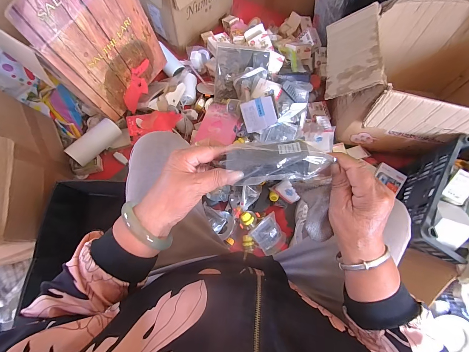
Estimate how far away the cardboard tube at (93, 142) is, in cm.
82.7
